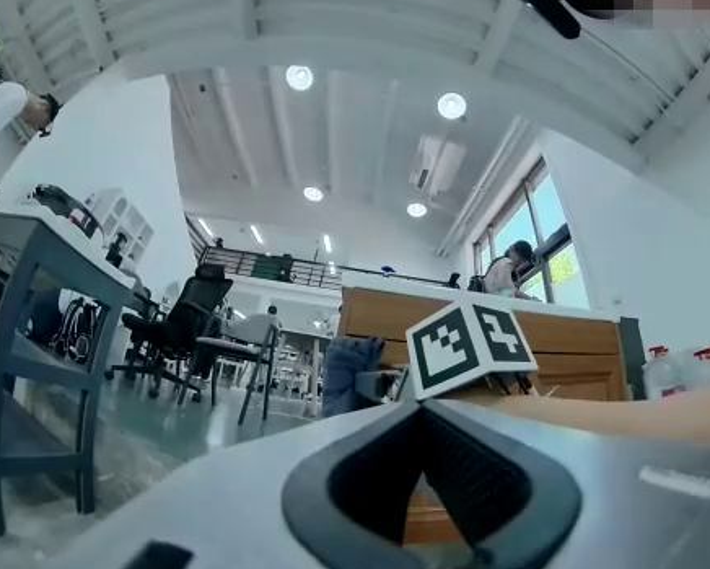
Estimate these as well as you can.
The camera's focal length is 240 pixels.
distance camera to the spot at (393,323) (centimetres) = 35
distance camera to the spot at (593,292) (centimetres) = 197
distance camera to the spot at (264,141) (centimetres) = 661
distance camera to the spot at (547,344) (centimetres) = 33
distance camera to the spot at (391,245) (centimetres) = 745
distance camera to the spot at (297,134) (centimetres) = 622
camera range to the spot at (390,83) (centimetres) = 429
